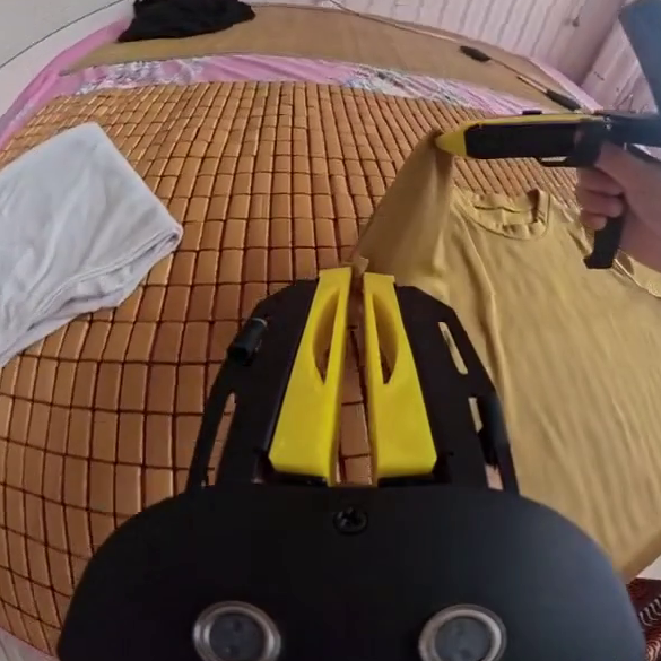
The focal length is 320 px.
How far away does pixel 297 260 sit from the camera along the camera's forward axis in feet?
0.981

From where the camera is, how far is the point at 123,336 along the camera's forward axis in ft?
0.796

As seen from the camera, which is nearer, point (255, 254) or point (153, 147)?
point (255, 254)

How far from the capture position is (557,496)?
218 millimetres

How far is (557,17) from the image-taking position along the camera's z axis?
2.848 feet

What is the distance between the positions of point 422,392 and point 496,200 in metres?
0.424

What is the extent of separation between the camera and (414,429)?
71 mm

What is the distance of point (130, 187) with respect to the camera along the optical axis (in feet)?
0.971

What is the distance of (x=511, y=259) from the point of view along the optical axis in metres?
0.339

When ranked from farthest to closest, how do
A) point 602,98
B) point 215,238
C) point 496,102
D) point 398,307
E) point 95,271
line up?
point 602,98 > point 496,102 > point 215,238 > point 95,271 > point 398,307

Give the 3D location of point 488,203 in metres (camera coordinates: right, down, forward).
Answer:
(0.220, -0.170, 0.382)

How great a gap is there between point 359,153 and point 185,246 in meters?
0.268

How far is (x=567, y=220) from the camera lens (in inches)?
15.78

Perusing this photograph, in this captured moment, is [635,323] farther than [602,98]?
No

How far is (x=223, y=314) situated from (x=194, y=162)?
22.7 cm

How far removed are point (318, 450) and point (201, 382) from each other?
0.626 ft

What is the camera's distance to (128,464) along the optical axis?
0.201m

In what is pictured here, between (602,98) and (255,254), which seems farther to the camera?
(602,98)

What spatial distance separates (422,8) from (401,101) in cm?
119.9

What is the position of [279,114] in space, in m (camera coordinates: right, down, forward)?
(-0.088, -0.330, 0.420)

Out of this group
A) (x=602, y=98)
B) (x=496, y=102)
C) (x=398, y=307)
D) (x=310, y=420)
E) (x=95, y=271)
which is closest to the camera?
(x=310, y=420)

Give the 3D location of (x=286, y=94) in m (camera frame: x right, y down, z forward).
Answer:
(-0.088, -0.405, 0.455)

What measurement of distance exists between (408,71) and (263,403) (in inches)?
34.71
